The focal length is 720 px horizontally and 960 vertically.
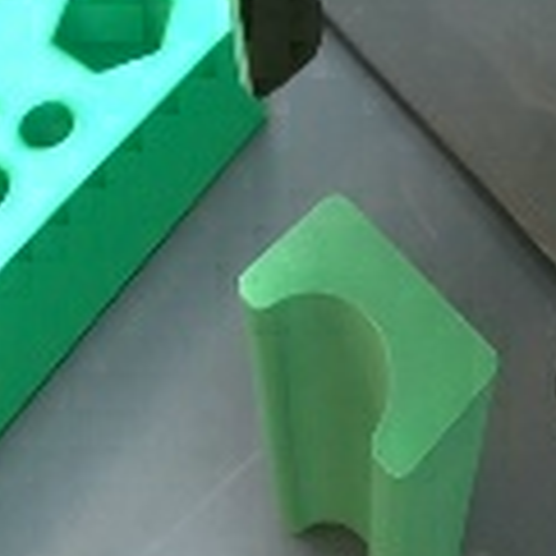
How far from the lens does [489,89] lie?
12.48 inches

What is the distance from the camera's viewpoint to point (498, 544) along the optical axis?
0.801 feet

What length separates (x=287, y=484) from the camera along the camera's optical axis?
233 millimetres

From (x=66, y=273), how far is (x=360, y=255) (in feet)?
0.48

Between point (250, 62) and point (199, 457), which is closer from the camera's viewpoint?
point (250, 62)

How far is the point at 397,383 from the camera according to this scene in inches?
6.45

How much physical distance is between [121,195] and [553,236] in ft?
0.58

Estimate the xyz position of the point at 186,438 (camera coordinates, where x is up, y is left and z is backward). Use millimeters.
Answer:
(-46, 34, -280)

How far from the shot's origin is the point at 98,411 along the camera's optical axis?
0.29m

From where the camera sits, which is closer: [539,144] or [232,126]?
[539,144]

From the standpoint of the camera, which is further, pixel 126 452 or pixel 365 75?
pixel 365 75

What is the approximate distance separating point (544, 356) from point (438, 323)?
130 mm

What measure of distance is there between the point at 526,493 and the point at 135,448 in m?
0.15

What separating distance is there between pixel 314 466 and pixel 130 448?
0.271 ft

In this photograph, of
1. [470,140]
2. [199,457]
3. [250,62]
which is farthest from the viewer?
[470,140]

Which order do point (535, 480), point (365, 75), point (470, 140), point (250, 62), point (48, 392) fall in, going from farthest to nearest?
point (365, 75) > point (470, 140) > point (48, 392) > point (535, 480) > point (250, 62)

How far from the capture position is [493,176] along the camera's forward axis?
0.31 m

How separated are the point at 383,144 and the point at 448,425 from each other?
0.668ft

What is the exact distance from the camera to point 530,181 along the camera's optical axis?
0.30 m

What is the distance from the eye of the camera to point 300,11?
14.4 centimetres

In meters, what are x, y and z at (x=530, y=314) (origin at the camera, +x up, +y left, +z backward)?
(-0.011, -0.106, -0.290)

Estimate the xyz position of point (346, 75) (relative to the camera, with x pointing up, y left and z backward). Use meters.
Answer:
(0.078, -0.036, -0.374)

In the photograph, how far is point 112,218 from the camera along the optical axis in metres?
0.30
